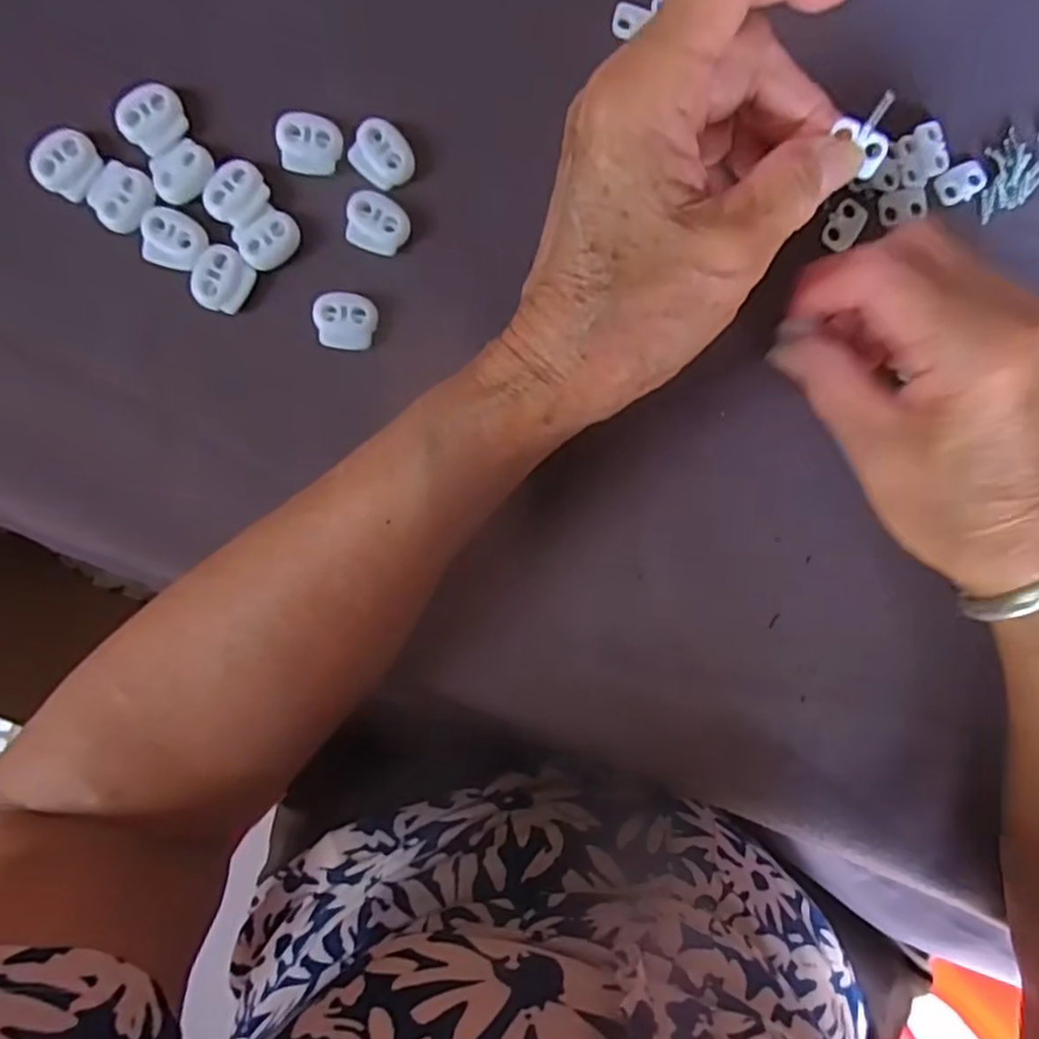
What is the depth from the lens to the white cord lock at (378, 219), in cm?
25.8
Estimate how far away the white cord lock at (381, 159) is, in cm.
25.6
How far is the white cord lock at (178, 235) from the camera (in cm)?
25.4
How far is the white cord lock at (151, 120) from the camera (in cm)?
24.7
